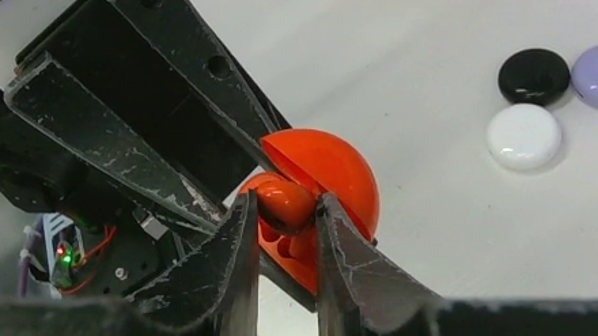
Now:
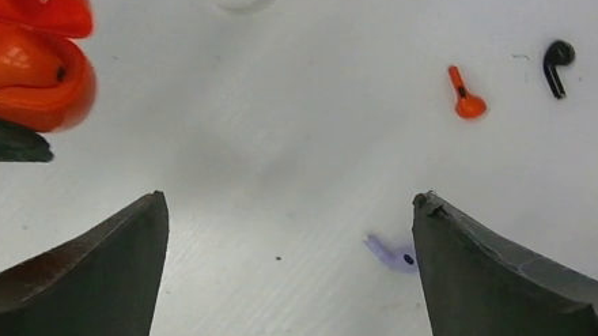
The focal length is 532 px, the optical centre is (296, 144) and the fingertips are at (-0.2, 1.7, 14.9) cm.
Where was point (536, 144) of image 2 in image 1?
out of view
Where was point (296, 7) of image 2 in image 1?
[574, 179]
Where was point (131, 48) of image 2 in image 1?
[415, 184]
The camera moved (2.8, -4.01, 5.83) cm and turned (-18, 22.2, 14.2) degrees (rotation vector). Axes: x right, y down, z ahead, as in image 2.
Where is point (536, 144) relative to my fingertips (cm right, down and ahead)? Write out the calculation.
Same point in image 1: out of view, so can't triangulate
Depth ≈ 29.3 cm
Right of the camera = (x - centre x) · depth / focal length = (536 - 296) · 29.3 / 532 = 13.2 cm
Down from the camera = (y - centre y) · depth / focal length = (144 - 144) · 29.3 / 532 = 0.0 cm
Offset = (right, down, depth) - fingertips = (13.2, 0.0, 29.3) - (-0.2, 1.7, 14.9) = (13.4, -1.7, 14.4) cm
Would the fingertips close on that exact spot? no
